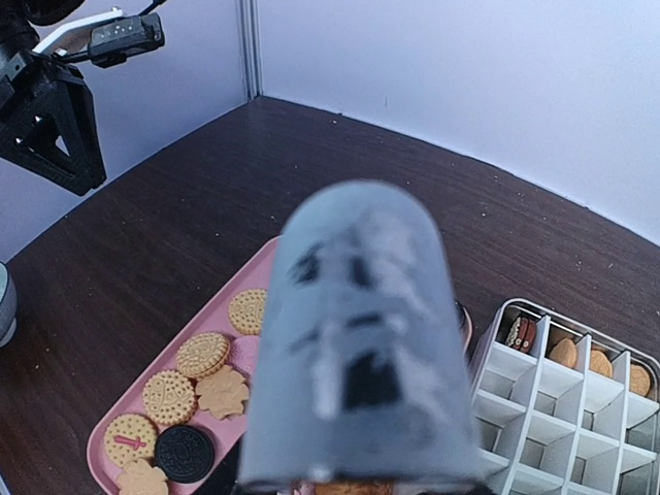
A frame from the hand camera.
measured depth of the spot at pixel (x=429, y=204): 43 cm
camera range to the spot at pixel (x=495, y=461): 18 cm
Euclidean distance the spot at pixel (x=399, y=156) to the spot at pixel (x=199, y=238): 31 cm
measured depth of the spot at pixel (x=67, y=383): 24 cm
camera depth of the spot at pixel (x=270, y=141): 54 cm
depth at the spot at pixel (x=199, y=238): 38 cm
the spot at pixel (x=62, y=311) vs the spot at pixel (x=399, y=156) closest: The spot at pixel (x=62, y=311)
